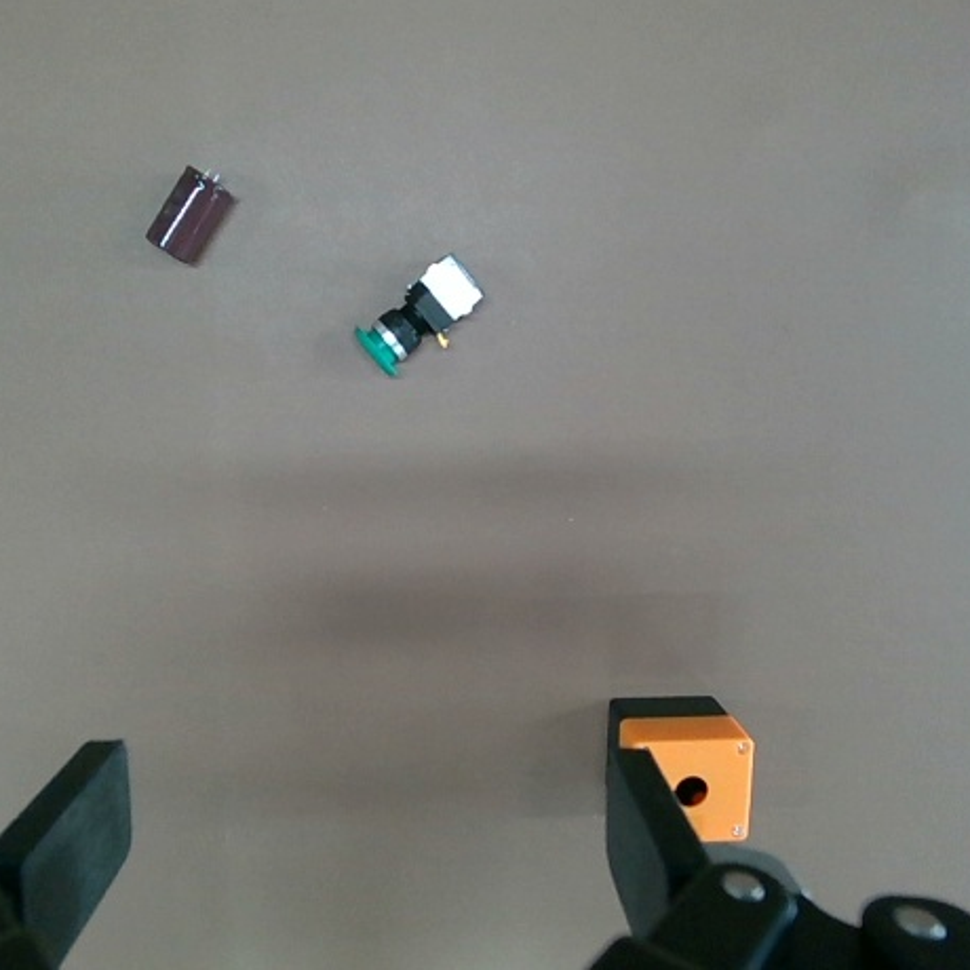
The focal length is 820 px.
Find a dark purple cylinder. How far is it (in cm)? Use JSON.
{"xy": [190, 216], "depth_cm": 48.7}
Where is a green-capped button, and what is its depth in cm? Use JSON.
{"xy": [420, 319], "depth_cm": 50.3}
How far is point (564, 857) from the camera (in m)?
0.59
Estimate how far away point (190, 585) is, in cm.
54.8
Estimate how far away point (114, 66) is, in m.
0.49
